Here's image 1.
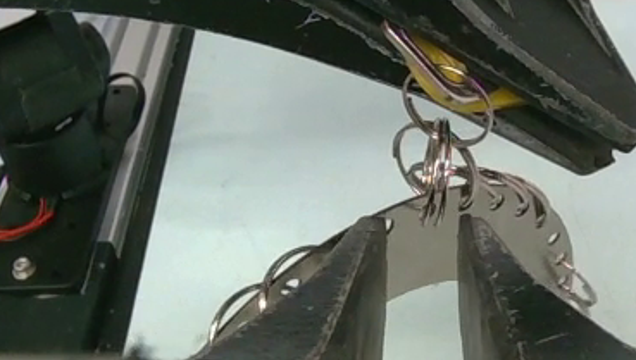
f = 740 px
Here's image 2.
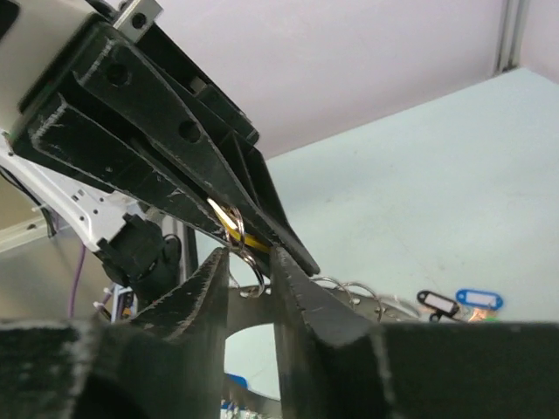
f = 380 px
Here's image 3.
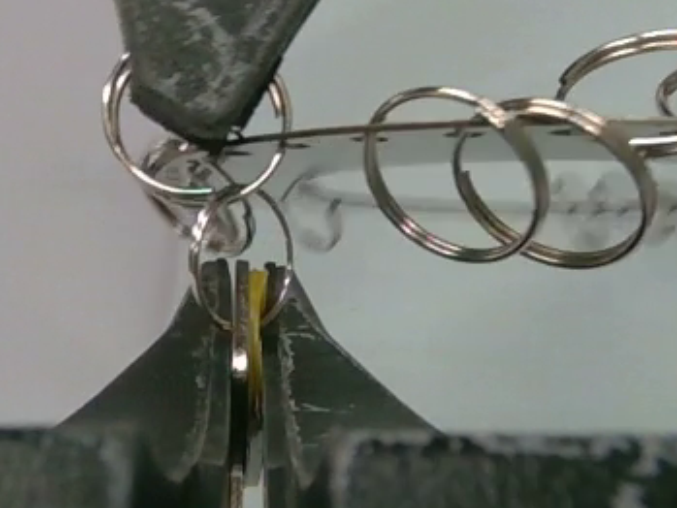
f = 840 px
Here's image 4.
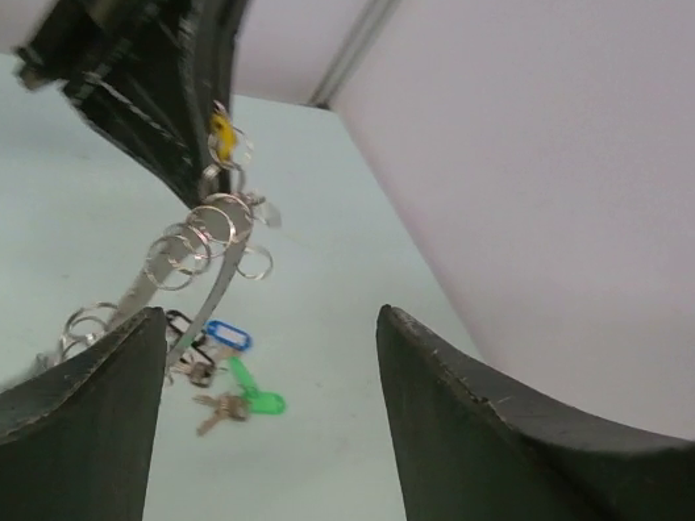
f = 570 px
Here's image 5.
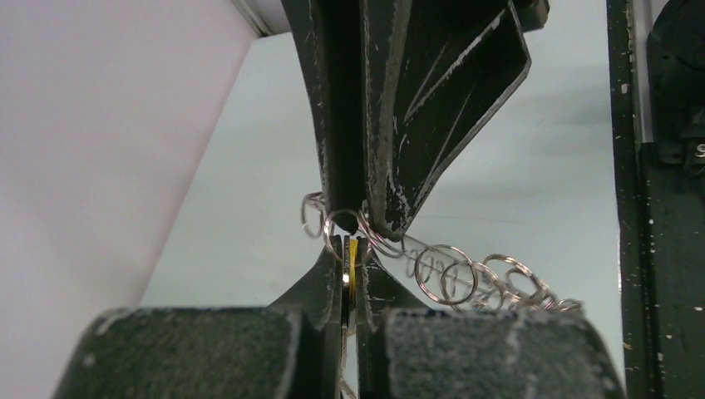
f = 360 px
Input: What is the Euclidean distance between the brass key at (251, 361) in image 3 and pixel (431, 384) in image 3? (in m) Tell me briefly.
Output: Roughly 0.439 metres in a straight line.
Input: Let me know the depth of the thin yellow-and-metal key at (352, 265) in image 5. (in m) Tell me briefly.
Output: About 0.109 metres from the camera.
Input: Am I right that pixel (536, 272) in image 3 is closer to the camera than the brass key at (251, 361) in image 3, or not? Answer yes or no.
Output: No
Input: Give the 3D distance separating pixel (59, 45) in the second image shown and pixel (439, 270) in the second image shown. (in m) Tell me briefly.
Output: Straight line: 0.490 metres.
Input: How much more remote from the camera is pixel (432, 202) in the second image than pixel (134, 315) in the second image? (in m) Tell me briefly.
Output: It's 0.508 metres farther away.
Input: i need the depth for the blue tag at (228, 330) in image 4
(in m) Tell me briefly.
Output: The depth is 0.566 metres.
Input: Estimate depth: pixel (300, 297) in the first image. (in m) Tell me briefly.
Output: Close to 0.102 metres.
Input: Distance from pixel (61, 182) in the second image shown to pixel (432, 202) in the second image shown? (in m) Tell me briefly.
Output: roughly 0.520 metres
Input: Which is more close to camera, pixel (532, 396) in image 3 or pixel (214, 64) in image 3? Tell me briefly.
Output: Going with pixel (214, 64) in image 3.
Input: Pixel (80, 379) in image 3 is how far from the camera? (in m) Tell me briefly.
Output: 0.701 metres from the camera.
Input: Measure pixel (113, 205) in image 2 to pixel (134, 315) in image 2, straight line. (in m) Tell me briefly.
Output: They're about 0.444 metres apart.
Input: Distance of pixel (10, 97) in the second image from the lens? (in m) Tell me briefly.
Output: 0.132 metres.
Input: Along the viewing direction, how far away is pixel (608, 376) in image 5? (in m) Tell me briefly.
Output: Its depth is about 0.031 metres.
